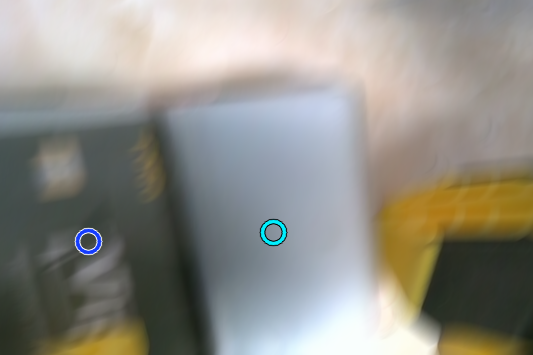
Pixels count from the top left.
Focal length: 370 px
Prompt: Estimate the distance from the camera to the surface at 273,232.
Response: 12.6 centimetres

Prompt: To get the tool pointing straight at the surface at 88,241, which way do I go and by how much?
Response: 5.3 centimetres left; 2.4 centimetres up

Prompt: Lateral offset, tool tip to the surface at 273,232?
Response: 0.6 centimetres left

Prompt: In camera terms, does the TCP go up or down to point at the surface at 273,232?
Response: Up

